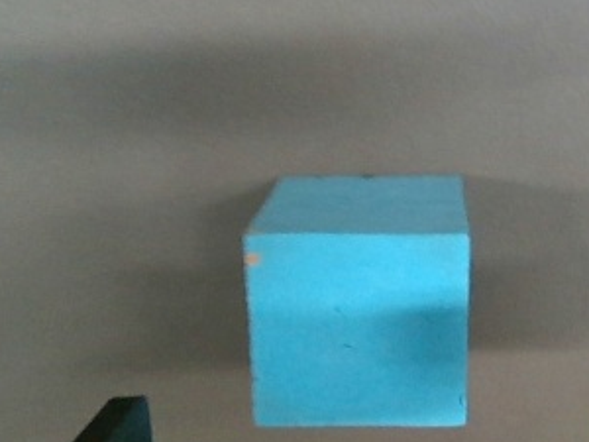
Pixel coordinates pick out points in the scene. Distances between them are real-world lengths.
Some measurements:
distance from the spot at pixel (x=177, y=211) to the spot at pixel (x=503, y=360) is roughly 0.128 m
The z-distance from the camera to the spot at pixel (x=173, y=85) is 0.263 m.
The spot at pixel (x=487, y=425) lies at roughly 0.284 m from the camera.
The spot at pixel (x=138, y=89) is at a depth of 0.266 m.
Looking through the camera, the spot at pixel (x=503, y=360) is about 0.274 m away.
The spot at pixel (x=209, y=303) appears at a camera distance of 0.287 m.
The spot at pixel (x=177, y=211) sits 0.277 m from the camera.
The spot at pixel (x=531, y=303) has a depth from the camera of 0.266 m.
